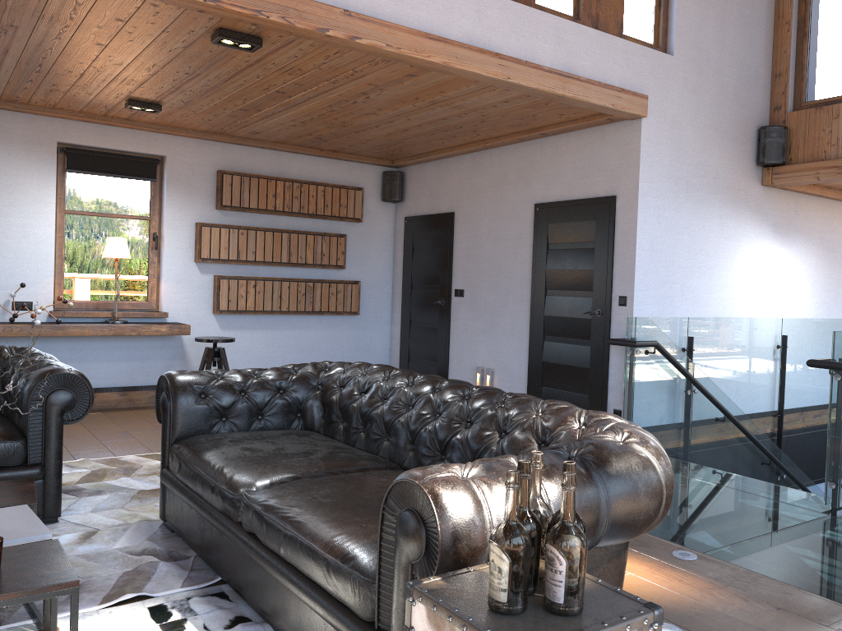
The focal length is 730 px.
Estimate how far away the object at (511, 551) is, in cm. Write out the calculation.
Edges: (513, 469), (506, 614)
Physical size ≈ 30.0 cm
Size in the image = √((513 - 506)² + (614 - 469)²) = 145 px
Distance from the camera = focal length · physical size / size in the image = 730 · 30.0 / 145 = 151.0 cm
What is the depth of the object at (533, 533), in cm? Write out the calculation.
Edges: (519, 460), (537, 586)
Physical size ≈ 27.8 cm
Size in the image = √((537 - 519)² + (586 - 460)²) = 127 px
Distance from the camera = focal length · physical size / size in the image = 730 · 27.8 / 127 = 159.8 cm
